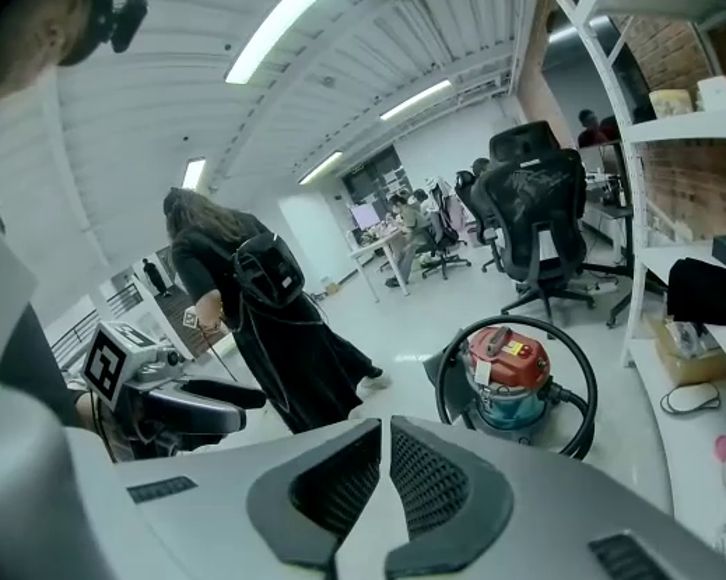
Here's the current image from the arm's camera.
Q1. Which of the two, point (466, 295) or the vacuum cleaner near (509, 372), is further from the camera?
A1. point (466, 295)

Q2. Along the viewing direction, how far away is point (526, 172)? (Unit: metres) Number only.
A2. 0.777

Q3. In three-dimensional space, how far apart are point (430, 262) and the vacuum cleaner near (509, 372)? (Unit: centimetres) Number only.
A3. 264.1

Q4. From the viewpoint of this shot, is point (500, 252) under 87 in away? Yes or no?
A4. yes

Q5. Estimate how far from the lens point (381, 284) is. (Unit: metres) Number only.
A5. 3.666

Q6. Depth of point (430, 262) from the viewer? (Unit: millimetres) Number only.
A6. 3057

